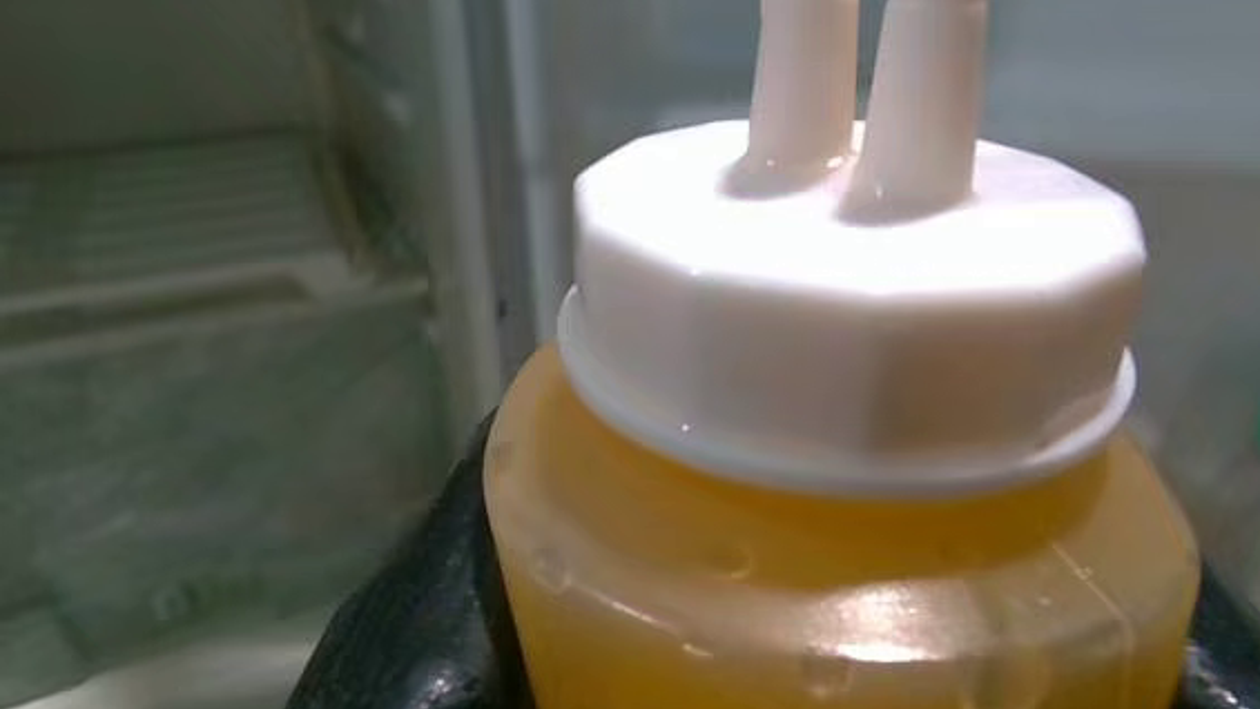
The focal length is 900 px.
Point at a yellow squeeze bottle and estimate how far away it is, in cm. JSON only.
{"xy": [835, 538], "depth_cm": 5.6}
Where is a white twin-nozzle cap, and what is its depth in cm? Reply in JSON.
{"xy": [819, 302], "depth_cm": 5.3}
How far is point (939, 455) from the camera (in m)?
0.057
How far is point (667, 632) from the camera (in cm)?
5.4
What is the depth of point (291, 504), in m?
0.535
